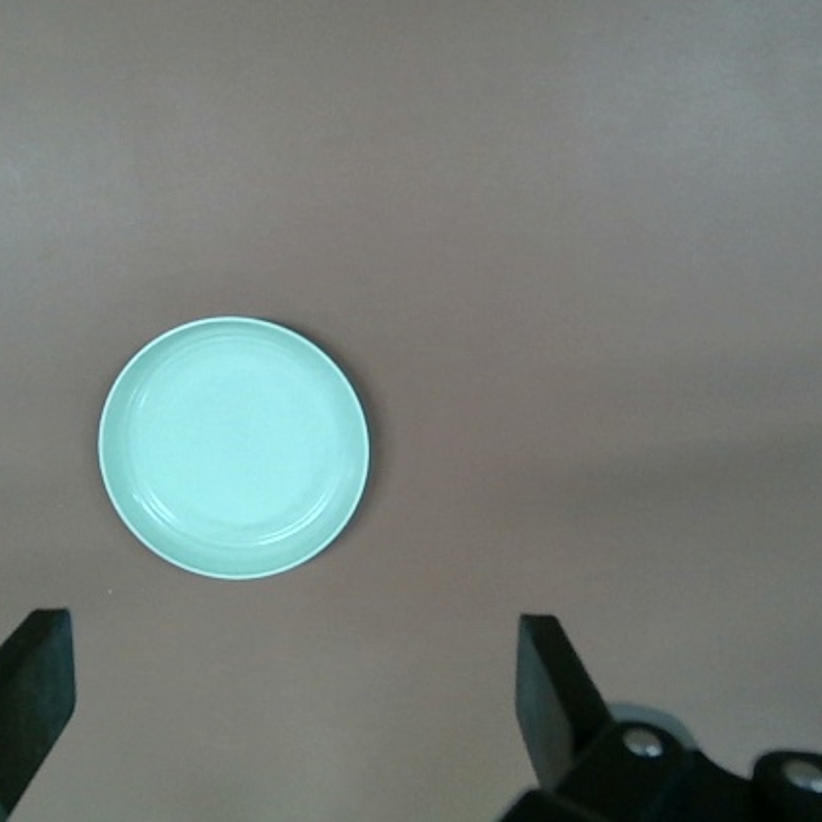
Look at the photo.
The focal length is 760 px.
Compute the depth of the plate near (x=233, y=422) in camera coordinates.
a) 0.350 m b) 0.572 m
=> b)
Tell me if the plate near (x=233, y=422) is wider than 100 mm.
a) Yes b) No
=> a)
